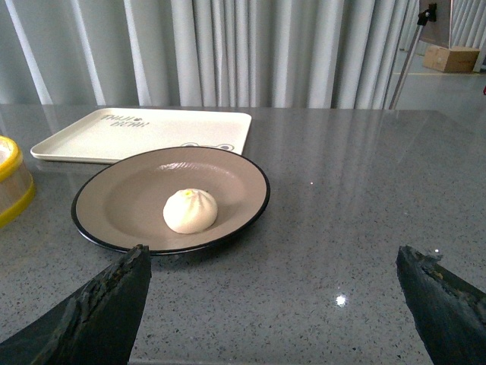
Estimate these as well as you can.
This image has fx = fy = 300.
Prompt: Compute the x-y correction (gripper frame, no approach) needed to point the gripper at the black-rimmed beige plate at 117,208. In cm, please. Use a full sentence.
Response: In gripper coordinates, pointing the fingers straight at the black-rimmed beige plate at 117,208 calls for a shift of 15.8 cm to the left and 13.3 cm down.

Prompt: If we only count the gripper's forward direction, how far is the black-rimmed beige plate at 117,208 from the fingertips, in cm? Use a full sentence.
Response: To be level with the black-rimmed beige plate at 117,208, the gripper must still advance 22.0 cm.

